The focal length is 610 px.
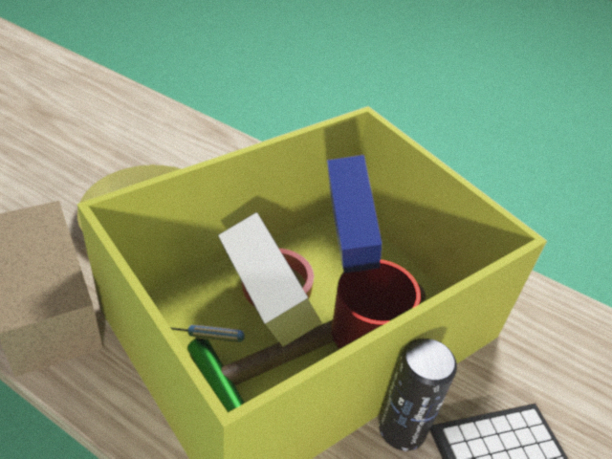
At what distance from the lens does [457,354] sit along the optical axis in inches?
28.24

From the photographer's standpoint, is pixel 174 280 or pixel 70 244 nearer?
pixel 70 244

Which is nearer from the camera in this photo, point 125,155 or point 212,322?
point 212,322

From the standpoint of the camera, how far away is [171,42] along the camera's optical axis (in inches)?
99.98

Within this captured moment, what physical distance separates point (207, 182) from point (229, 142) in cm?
32.2

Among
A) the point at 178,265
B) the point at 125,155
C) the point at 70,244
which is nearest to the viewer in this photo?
the point at 70,244

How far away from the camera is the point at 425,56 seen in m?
2.65

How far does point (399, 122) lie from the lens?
225.3 centimetres

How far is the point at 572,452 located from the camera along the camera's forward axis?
26.33 inches

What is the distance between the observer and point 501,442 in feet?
2.15

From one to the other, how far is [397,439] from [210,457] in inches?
8.00

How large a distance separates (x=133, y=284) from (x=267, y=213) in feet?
0.95

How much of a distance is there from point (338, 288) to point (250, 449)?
0.21 metres

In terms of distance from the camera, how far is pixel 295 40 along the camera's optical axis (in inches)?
104.49

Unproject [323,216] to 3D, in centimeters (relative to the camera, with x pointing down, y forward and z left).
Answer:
(-1.9, 90.7, -2.6)

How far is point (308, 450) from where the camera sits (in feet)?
2.02

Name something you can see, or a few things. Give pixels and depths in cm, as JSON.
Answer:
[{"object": "can", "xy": [416, 393], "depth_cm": 57.5}, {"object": "box", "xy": [37, 288], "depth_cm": 66.3}, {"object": "mug", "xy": [371, 301], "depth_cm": 75.2}, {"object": "block", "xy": [270, 280], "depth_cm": 67.6}]

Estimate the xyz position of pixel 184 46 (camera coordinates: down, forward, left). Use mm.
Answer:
(-757, 2525, 504)
